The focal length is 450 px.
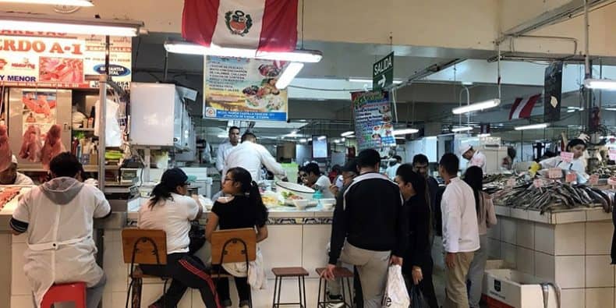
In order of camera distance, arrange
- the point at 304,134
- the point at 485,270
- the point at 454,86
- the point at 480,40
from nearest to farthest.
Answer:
the point at 485,270, the point at 480,40, the point at 454,86, the point at 304,134

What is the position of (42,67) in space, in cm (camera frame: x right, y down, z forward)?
(-310, -101, 530)

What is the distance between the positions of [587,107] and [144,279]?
7.52 meters

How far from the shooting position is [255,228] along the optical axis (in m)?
4.04

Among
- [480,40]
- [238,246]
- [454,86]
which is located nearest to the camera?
[238,246]

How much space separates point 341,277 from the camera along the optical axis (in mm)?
4055

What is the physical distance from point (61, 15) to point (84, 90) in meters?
1.60

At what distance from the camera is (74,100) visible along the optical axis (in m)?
5.62

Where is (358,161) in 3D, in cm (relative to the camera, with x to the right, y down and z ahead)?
(43, 6, 391)

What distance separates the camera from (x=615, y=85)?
6016 millimetres

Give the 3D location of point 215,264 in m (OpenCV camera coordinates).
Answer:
(-0.77, 0.93, 3.81)

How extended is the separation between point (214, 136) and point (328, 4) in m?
15.3

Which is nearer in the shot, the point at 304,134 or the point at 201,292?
the point at 201,292

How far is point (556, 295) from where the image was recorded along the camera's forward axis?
4.36 meters

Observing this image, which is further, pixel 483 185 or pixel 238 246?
pixel 483 185

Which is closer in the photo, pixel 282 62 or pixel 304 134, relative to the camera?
pixel 282 62

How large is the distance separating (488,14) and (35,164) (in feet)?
19.9

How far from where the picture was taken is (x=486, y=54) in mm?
6422

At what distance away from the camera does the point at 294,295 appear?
461 centimetres

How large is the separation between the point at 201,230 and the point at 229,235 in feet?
2.37

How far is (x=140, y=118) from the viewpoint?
17.9 ft

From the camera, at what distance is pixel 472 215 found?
4.44 m

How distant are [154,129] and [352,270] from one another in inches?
113
